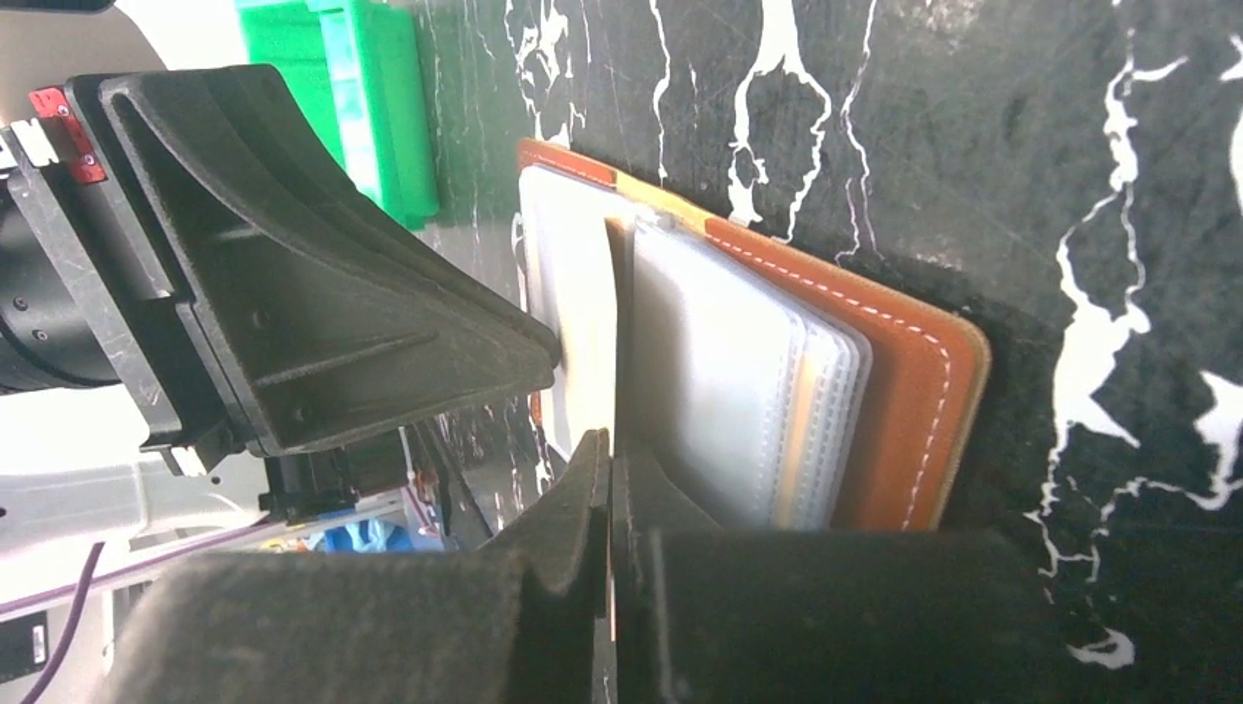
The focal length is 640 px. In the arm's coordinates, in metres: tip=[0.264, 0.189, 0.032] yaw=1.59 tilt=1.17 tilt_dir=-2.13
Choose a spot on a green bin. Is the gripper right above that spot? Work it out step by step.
Green bin: pixel (339, 44)
Spot straight below the gripper: (636, 423)
Offset right in the picture ≈ -0.231 m
Offset up in the picture ≈ 0.106 m
Picture right, in the arm's axes = (cos(yaw), sin(yaw)) = (cos(1.59), sin(1.59)) = (-0.019, 1.000)
Picture up, in the arm's axes = (-sin(yaw), cos(yaw)) = (-1.000, -0.019)
Move = offset right · picture right + offset up · picture up = -0.231 · (-0.019, 1.000) + 0.106 · (-1.000, -0.019) = (-0.102, -0.233) m
Goal = tip + move = (0.264, 0.189) + (-0.102, -0.233) = (0.162, -0.044) m
Distance to move = √((-0.102)² + (-0.233)²) = 0.254 m
Lined up (within 0.02 m)? 0.254 ≥ 0.02, so no
